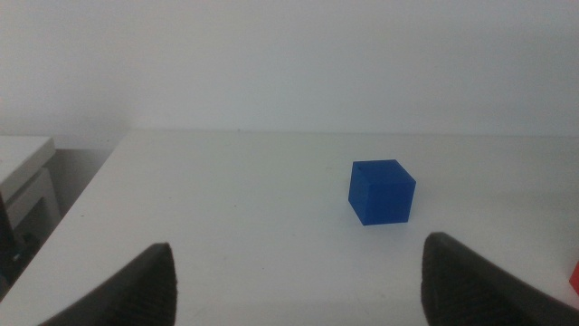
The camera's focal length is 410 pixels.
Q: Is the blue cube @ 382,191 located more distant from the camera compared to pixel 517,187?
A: nope
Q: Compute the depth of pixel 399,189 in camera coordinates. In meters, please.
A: 0.425 meters
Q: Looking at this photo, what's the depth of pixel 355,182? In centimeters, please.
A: 45.8 centimeters
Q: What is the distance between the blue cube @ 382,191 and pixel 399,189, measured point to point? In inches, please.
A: 0.7 inches
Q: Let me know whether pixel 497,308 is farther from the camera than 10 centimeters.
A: nope
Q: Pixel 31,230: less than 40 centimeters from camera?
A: nope
